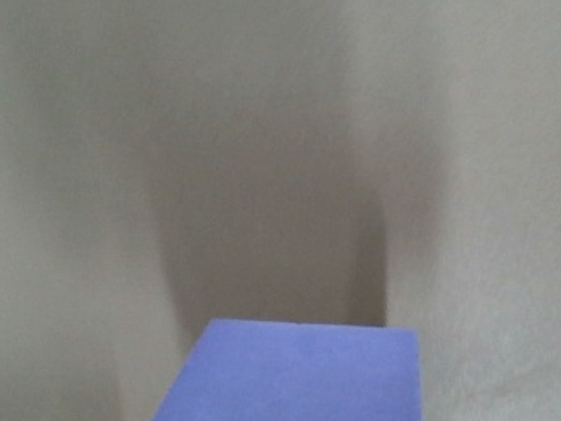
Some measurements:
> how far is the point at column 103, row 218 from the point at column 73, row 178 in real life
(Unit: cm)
1.7 cm.
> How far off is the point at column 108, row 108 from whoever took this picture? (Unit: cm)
21.4 cm.
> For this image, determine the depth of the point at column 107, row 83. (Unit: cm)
21.3 cm.
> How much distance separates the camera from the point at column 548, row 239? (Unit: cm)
19.8 cm.
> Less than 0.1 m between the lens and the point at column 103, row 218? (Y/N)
N.
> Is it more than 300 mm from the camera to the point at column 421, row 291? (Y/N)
N.
